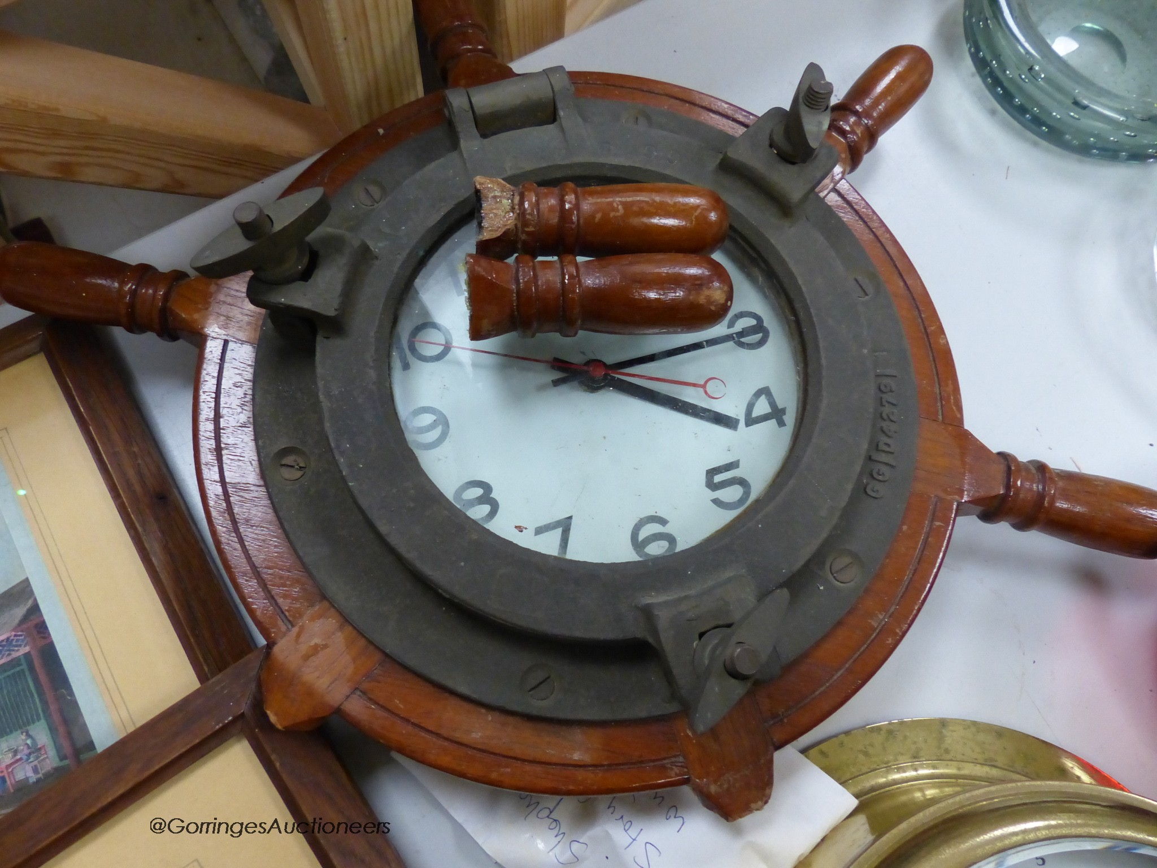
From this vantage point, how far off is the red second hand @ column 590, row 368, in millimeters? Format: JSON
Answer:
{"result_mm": 554}
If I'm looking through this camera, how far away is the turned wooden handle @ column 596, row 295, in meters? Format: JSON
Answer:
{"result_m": 0.483}
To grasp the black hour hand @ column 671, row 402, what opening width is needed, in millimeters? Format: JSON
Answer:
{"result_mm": 7}
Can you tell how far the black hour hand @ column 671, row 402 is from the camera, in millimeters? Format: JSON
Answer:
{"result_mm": 558}
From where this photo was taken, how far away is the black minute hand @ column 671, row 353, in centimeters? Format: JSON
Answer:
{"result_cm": 57.1}
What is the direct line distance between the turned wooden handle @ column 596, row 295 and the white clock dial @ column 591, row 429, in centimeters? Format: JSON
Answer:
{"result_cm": 8.7}
